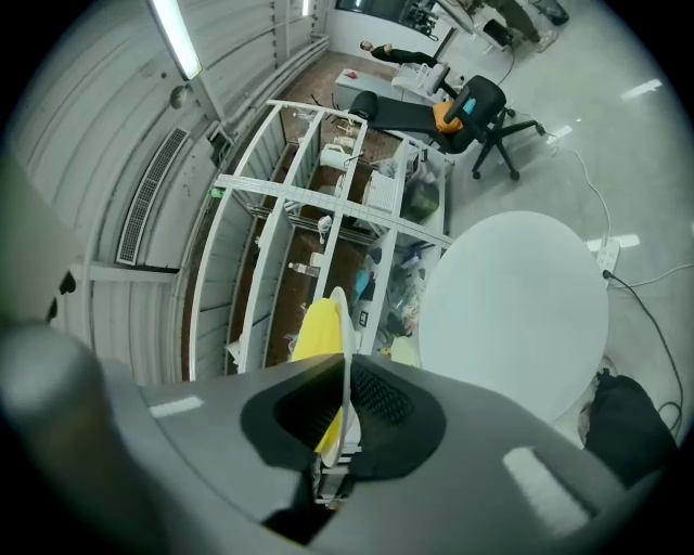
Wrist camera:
> How far is the spot at pixel (375, 125) from where the picture was taken?
1. 1.59 m 2. 0.78 m
2
> Depth order question: does the spot at pixel (305, 194) come after the spot at pixel (252, 273) going away from the camera?
1. Yes 2. No
2
> Now determine: the spot at pixel (344, 214) or the spot at pixel (227, 278), which is farther from the camera?
1. the spot at pixel (344, 214) 2. the spot at pixel (227, 278)
2
> What's the z-distance of the spot at pixel (447, 201) from the camera?
1. 0.80 m 2. 1.39 m
2
> Estimate how far the spot at pixel (252, 273) lies from the spot at pixel (305, 194) in the physical scene.
1. 2.04 m 2. 1.00 m
2
> i need the depth for the spot at pixel (378, 324)
1. 0.97 m 2. 1.63 m 3. 0.58 m
2
